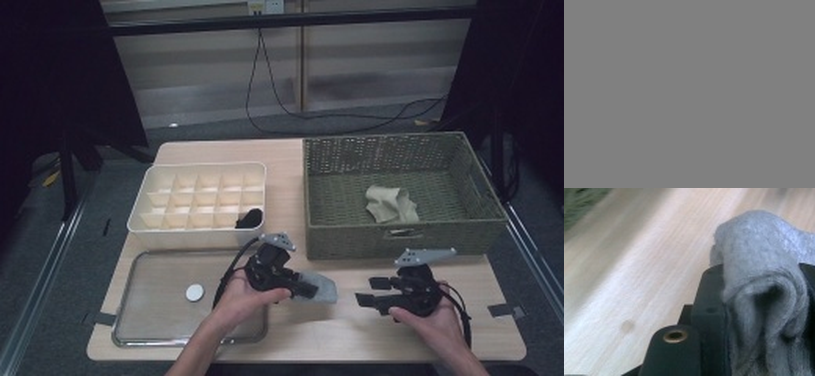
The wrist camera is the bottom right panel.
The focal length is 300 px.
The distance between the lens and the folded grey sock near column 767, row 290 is 7.7 centimeters.
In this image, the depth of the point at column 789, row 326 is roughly 7.7 centimeters.
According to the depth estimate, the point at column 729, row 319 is 8.0 centimeters from the camera.
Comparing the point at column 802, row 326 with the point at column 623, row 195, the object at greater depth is the point at column 623, row 195.
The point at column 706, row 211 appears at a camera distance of 18.0 centimeters.
